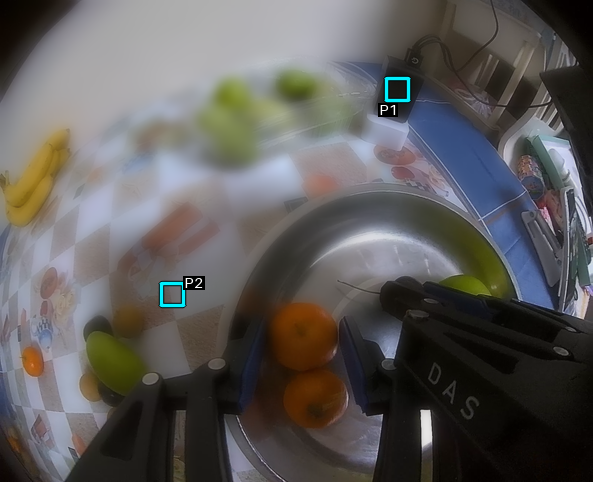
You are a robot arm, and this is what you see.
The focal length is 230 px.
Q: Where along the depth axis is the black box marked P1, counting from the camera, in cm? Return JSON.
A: {"result_cm": 15.9}
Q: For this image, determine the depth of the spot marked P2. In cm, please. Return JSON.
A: {"result_cm": 15.4}
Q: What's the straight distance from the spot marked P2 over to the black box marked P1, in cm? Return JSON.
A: {"result_cm": 27.1}
